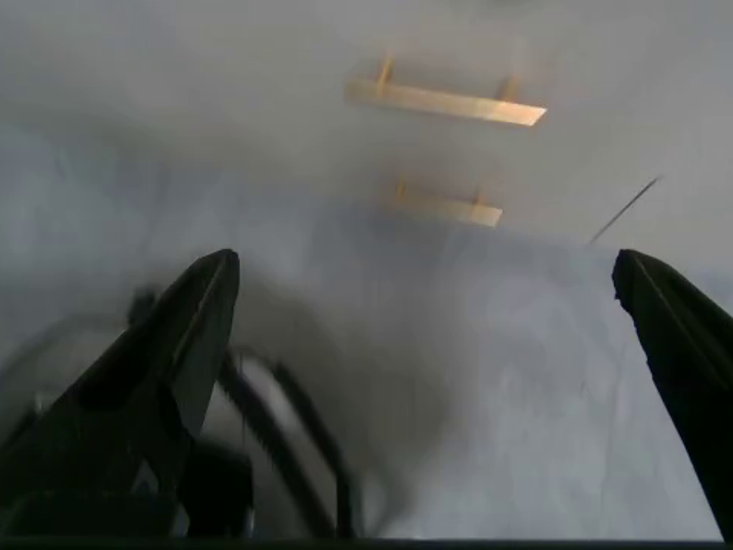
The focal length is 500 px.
camera proximity the point at (645, 138) vs the point at (498, 255) - the point at (645, 138)
camera range to the point at (411, 440) - 72 centimeters
closest between the point at (648, 110) and the point at (591, 249) - the point at (648, 110)
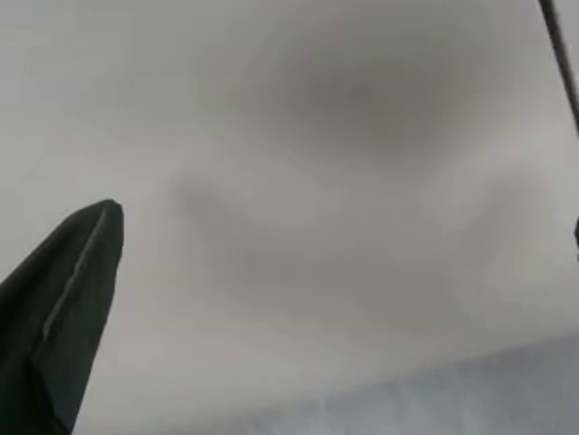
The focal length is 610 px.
camera proximity the point at (578, 361) vs the point at (369, 432) - the point at (578, 361)
camera range to the point at (550, 434) - 63 centimeters
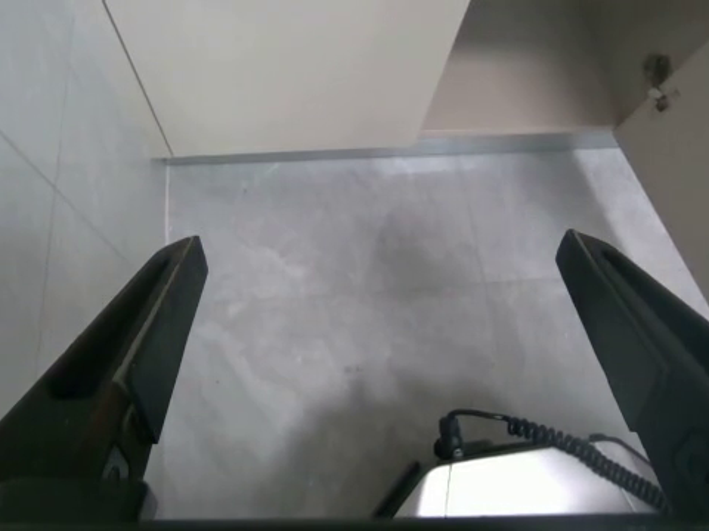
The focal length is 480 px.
camera proximity the point at (313, 388) vs the point at (668, 272) - the point at (313, 388)
camera range to the point at (596, 205) - 96 centimeters
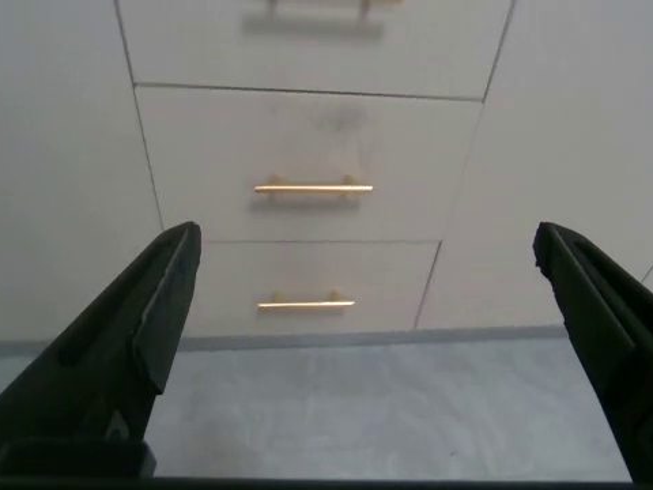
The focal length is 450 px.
camera proximity the point at (342, 198) vs the point at (166, 94) - the point at (166, 94)
camera range to the point at (531, 187) - 66 centimeters
